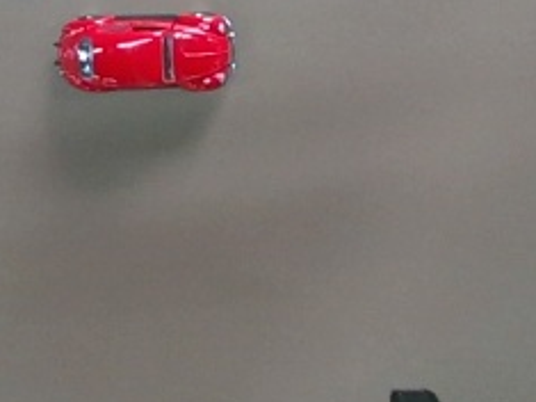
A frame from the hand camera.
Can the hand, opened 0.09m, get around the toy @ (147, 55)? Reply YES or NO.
YES
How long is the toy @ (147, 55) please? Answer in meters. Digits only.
0.107
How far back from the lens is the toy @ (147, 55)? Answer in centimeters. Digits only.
53.2
